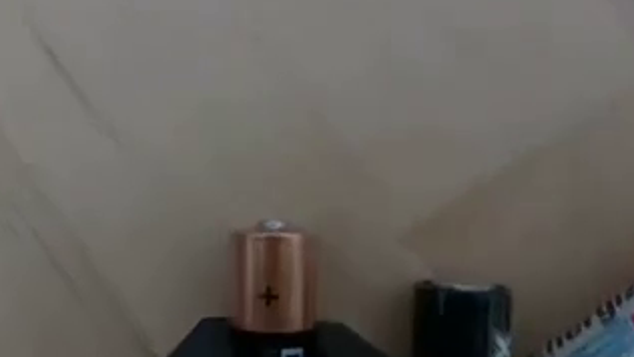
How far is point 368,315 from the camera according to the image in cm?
10.7

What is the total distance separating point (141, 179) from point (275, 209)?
0.023 m

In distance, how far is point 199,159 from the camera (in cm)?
10.7

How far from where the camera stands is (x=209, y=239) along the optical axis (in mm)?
107

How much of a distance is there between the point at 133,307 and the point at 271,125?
38mm

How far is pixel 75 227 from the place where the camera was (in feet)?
0.346

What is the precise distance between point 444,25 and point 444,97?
11 mm

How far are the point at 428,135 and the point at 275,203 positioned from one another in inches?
1.03

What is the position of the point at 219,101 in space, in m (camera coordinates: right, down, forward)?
(-0.016, -0.013, 0.107)

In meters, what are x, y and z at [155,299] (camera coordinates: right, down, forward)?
(-0.027, 0.020, 0.106)

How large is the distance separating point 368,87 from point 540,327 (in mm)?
47

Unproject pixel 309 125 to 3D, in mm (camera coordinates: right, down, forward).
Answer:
(-2, -8, 108)

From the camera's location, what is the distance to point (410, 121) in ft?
0.356

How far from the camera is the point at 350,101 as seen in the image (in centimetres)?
10.8

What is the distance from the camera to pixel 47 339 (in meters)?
0.105

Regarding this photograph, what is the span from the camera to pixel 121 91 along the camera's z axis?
0.106 m

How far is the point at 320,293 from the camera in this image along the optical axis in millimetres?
107
